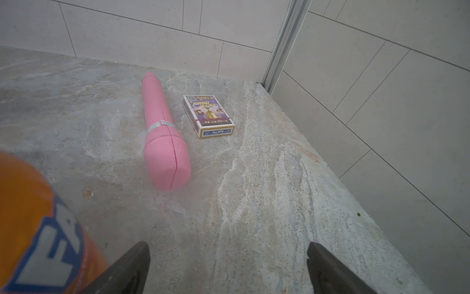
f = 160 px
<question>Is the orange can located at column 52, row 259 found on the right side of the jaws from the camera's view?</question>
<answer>No</answer>
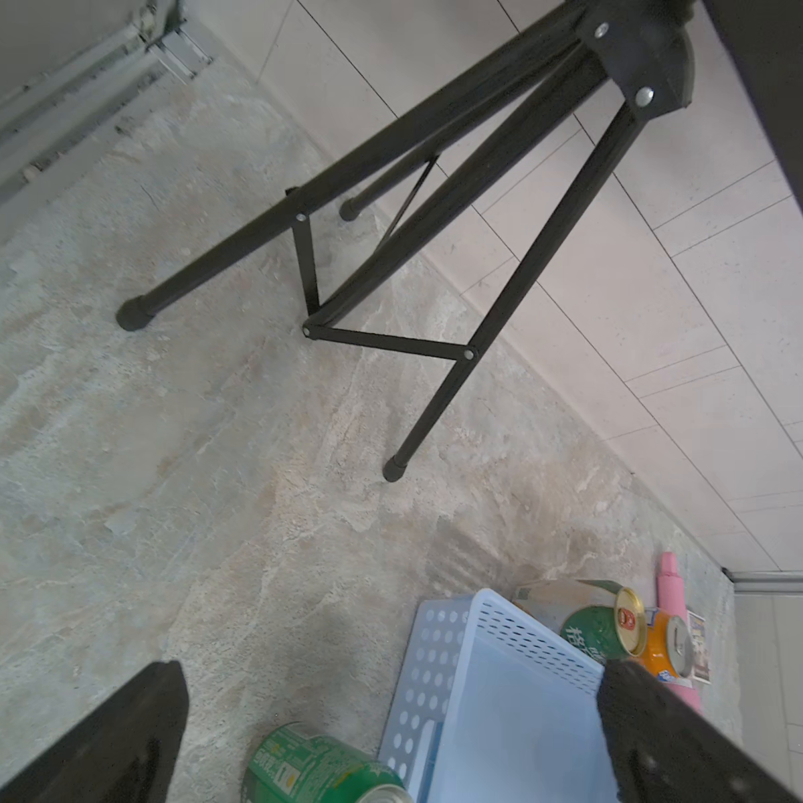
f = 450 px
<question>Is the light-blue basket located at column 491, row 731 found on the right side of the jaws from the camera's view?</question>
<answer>Yes</answer>
